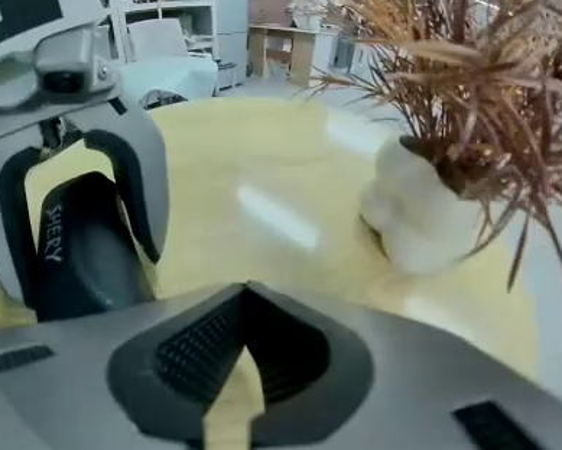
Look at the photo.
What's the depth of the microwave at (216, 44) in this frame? I can't see the microwave here.
Looking at this photo, what's the depth of pixel (72, 54)? ~0.05 m
Compute the depth difference, pixel (289, 48) minus pixel (142, 44). ~1.41 m
Locate a round wooden table and estimate the distance from the camera (m). (260, 155), 0.25 m
